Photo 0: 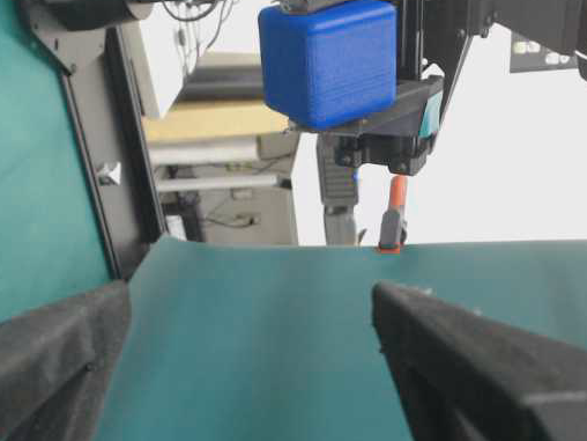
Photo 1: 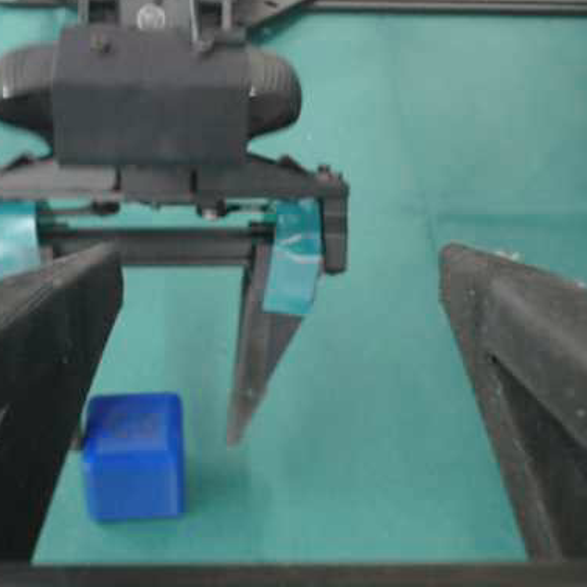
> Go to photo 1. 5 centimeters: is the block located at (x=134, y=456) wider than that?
No
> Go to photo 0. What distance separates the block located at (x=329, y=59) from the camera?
It's 26.7 centimeters away.
